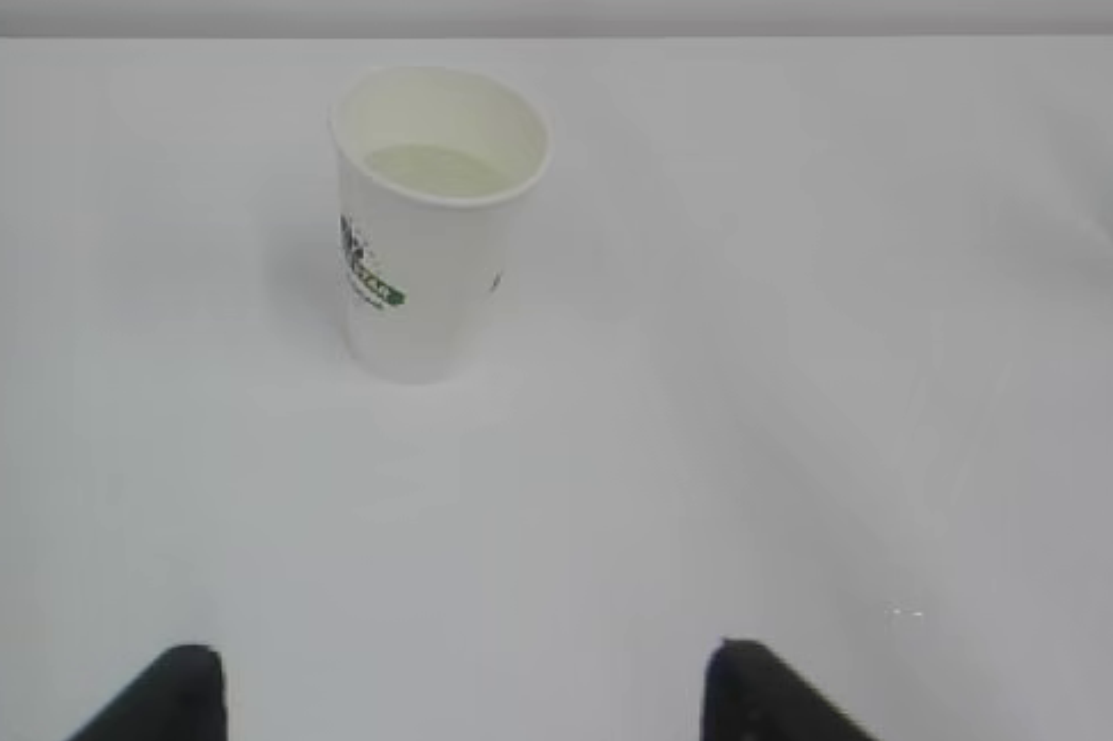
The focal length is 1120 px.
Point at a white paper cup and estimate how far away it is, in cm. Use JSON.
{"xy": [442, 147], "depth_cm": 47.7}
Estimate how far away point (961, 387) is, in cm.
54.1
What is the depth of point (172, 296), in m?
0.516
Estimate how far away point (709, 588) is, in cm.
45.0
